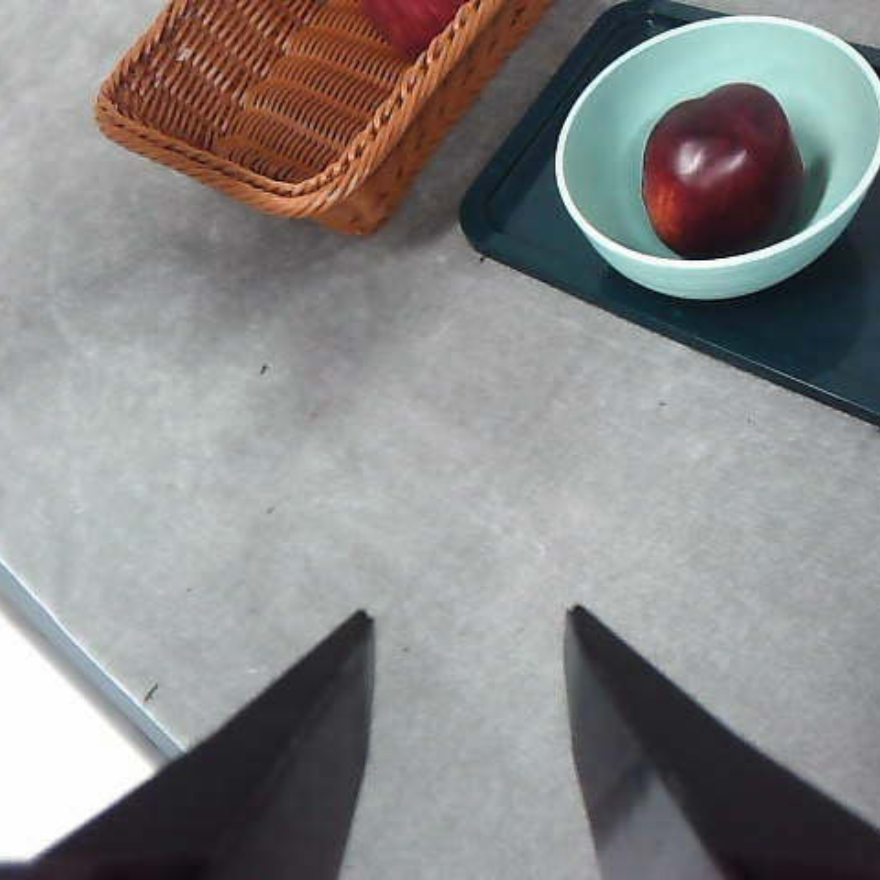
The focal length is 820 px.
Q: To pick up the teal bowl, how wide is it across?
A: 12.1 cm
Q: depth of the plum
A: 30.9 cm
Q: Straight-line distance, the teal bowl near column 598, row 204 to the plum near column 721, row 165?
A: 5.3 cm
